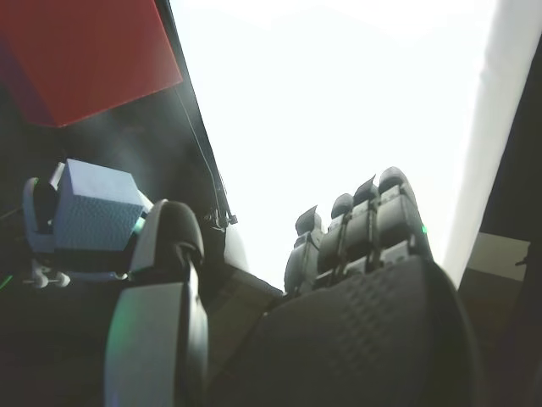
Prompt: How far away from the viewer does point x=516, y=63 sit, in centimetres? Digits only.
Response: 24

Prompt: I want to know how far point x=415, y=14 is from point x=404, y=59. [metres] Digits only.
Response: 0.04

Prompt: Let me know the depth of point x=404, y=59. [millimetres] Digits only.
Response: 286

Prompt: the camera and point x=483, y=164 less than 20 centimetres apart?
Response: no

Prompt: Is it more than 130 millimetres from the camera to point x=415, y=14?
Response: yes

